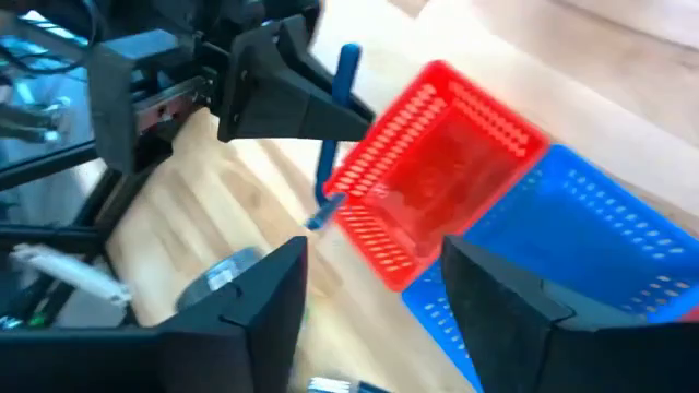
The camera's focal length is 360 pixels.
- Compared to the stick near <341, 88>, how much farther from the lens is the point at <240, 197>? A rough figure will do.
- 0.24 meters
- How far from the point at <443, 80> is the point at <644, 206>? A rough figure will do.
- 0.16 meters
